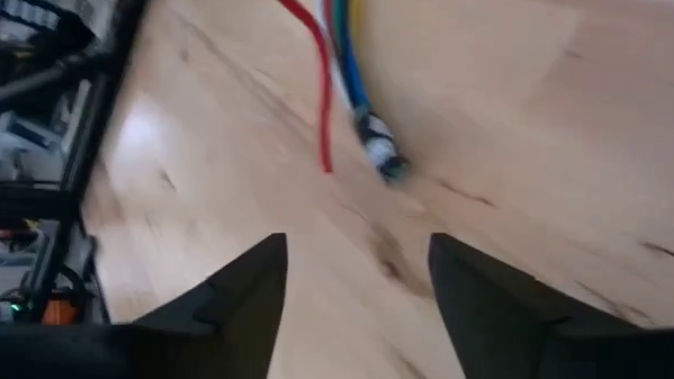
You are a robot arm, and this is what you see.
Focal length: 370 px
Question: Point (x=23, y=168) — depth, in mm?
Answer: 4103 mm.

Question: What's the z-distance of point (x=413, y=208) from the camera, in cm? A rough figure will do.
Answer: 17 cm.

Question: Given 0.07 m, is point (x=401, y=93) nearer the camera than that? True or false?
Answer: False.

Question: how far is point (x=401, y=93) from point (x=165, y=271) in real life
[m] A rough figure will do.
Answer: 0.26 m.

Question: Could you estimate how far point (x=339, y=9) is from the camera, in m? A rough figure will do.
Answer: 0.20 m.

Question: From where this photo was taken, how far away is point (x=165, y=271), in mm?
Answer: 322 mm.

